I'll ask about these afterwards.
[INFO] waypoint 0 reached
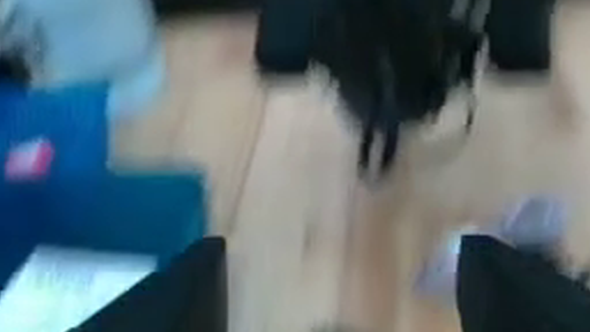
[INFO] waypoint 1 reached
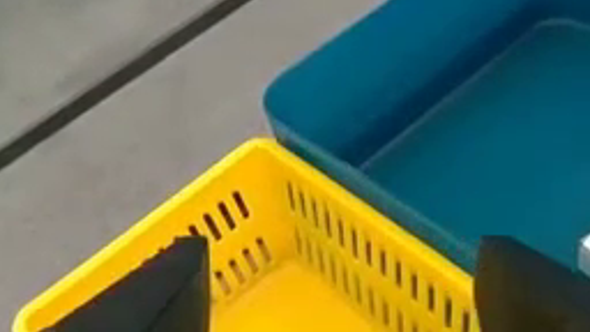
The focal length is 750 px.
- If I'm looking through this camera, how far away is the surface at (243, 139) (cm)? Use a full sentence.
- The distance between the lens and the surface at (243, 139) is 162.8cm.
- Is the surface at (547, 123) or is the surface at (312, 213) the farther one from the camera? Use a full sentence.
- Seen from the camera, of the surface at (547, 123) and the surface at (312, 213) the further one is the surface at (547, 123).
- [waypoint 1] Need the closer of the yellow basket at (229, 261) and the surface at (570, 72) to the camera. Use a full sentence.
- In the comparison between the yellow basket at (229, 261) and the surface at (570, 72), the closer to the camera is the yellow basket at (229, 261).
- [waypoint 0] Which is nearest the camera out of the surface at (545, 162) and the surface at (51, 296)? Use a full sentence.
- The nearer to the camera, of the surface at (545, 162) and the surface at (51, 296), is the surface at (51, 296).
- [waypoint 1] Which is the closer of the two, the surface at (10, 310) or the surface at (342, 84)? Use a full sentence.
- In the depth comparison of the surface at (10, 310) and the surface at (342, 84), the closer one is the surface at (342, 84).
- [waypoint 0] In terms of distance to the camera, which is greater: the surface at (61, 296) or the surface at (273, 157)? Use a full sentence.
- Between the surface at (273, 157) and the surface at (61, 296), the one that lies farther from the camera is the surface at (273, 157).
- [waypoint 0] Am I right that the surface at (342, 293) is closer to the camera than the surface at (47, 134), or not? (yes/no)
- Yes
